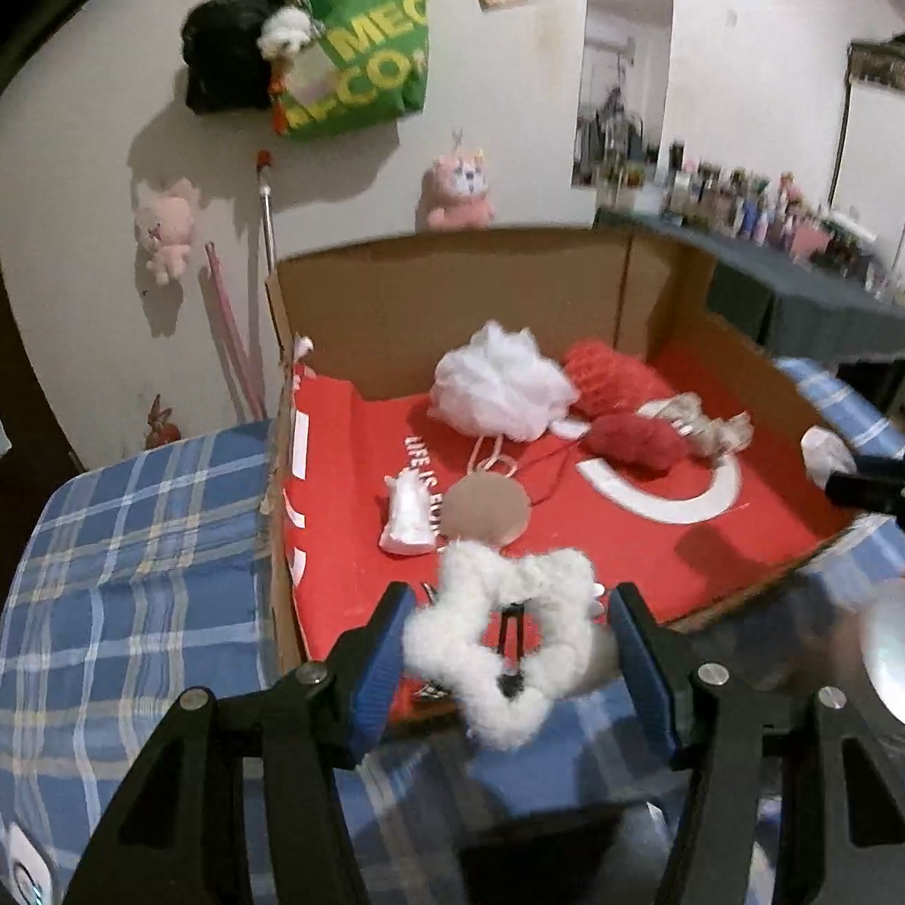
Q1. Grasp planning: width of the white puff? Reply in plain English.
A1. A gripper closing on the white puff needs an opening of about 81mm.

Q2. What depth would a depth sensor at the camera report for the white puff? Reply in plain English.
A2. The distance from the camera to the white puff is 267mm.

Q3. Can you tell me which is farther away, the cardboard box or the red sheet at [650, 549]? Reply in plain English.
A3. Of the pair the cardboard box and the red sheet, the one farther out is the cardboard box.

